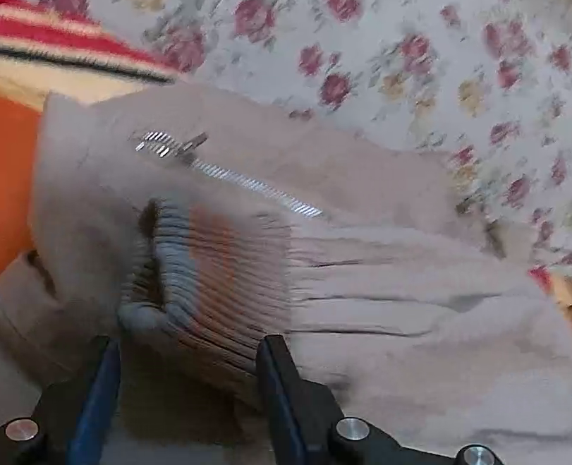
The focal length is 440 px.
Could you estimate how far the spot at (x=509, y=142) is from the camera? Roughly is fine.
about 32 cm
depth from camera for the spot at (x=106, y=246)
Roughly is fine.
about 14 cm
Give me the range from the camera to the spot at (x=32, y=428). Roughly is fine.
about 7 cm
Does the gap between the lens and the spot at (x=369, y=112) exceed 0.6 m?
no
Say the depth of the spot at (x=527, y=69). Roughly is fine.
about 31 cm
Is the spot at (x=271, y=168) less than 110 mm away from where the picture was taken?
no
